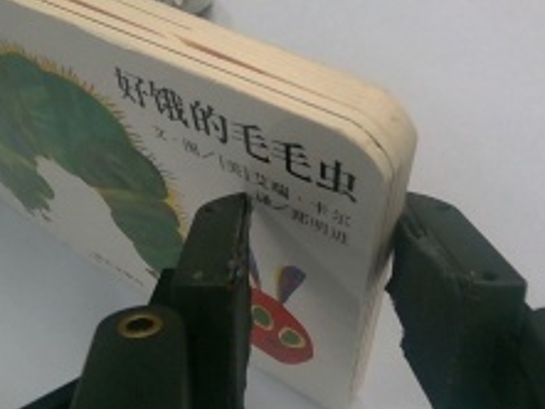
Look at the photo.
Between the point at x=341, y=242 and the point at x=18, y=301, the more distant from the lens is the point at x=18, y=301.
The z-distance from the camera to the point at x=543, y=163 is 0.238 m.
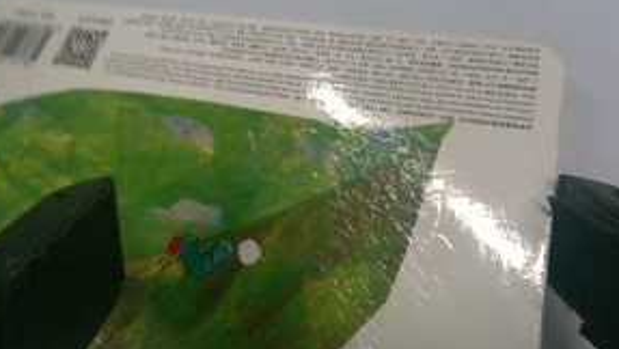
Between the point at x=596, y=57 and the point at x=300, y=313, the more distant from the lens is the point at x=596, y=57.
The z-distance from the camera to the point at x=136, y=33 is 0.142 m.
